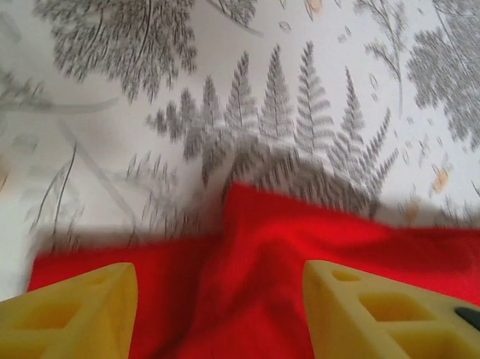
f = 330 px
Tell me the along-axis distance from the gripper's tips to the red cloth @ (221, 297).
23 millimetres.

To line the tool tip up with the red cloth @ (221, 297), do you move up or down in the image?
Down.

